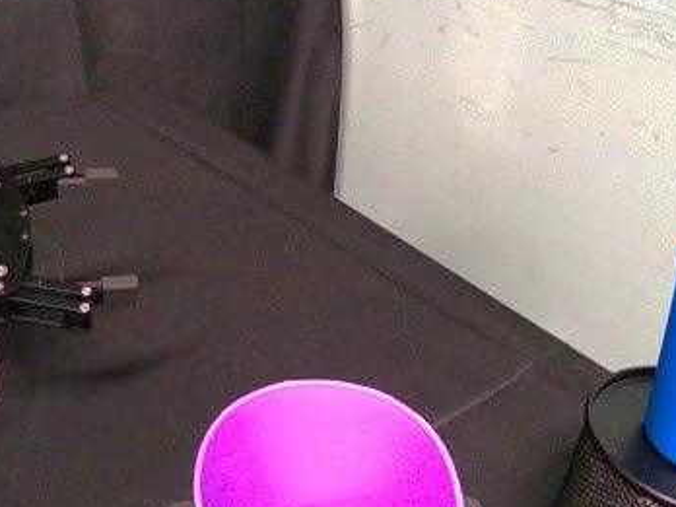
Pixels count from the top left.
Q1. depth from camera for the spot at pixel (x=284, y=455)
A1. In this image, the depth of the spot at pixel (x=284, y=455) is roughly 17 cm.

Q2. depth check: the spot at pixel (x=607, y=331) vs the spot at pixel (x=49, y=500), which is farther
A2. Of the spot at pixel (x=607, y=331) and the spot at pixel (x=49, y=500), the one farther from the camera is the spot at pixel (x=607, y=331).

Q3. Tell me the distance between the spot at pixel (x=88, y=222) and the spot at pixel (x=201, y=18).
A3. The real-world distance between the spot at pixel (x=88, y=222) and the spot at pixel (x=201, y=18) is approximately 37 cm.

